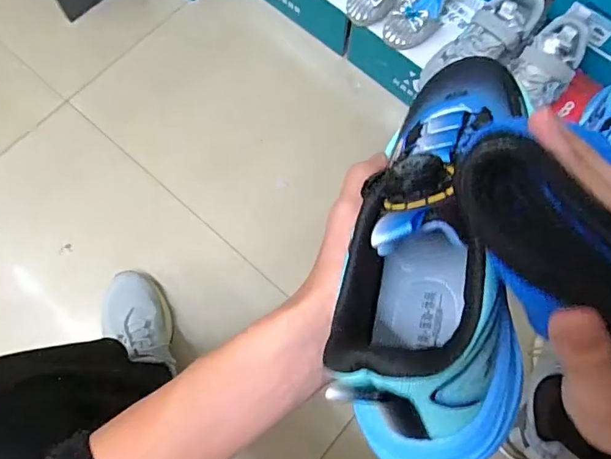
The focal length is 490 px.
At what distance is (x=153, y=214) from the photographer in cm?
90.4

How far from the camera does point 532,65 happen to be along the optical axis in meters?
0.778

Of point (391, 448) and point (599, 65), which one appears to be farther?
point (599, 65)

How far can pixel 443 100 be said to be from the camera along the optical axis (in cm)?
29.3

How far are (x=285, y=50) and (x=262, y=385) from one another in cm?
93.2

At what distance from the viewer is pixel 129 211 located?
911 mm

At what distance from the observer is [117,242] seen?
89.4cm

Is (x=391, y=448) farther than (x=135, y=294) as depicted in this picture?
No

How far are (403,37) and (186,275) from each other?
578 mm

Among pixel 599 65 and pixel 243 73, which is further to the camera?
pixel 243 73

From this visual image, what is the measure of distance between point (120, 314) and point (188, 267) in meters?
0.143

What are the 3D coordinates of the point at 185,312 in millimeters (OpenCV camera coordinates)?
(-212, 147, 860)

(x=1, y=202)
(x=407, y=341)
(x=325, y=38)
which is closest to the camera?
(x=407, y=341)

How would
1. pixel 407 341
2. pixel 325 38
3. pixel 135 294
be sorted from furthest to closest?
pixel 325 38 > pixel 135 294 > pixel 407 341

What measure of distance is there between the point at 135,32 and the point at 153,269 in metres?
0.522

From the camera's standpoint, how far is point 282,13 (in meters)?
1.045

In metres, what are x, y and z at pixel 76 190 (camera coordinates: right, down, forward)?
(-0.435, -0.075, 0.932)

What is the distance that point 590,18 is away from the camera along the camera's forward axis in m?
0.815

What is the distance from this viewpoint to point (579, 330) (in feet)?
0.568

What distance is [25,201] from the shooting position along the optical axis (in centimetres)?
91.4

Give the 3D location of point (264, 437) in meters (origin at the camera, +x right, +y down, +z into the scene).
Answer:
(-0.067, 0.338, 0.787)

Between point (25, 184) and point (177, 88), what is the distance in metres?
0.357

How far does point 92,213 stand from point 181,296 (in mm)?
237
